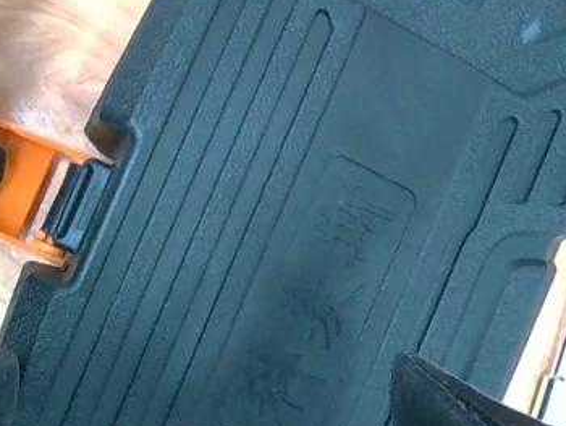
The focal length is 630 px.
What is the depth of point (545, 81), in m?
0.179
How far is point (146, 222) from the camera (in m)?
0.159
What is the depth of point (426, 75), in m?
0.170
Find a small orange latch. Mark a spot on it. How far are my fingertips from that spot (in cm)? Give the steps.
Where the fingertips would meet: at (200, 370), depth ≈ 14.9 cm
Small orange latch: at (4, 209), depth ≈ 20.4 cm
Forward = object depth − fingertip depth = 20.4 − 14.9 = 5.5 cm
Right of the fingertips ≈ -6.7 cm
Down from the fingertips ≈ -4.5 cm
Straight-line distance = √(forward² + right² + down²) = √(5.5² + (-6.7)² + (-4.5)²) = 9.8 cm
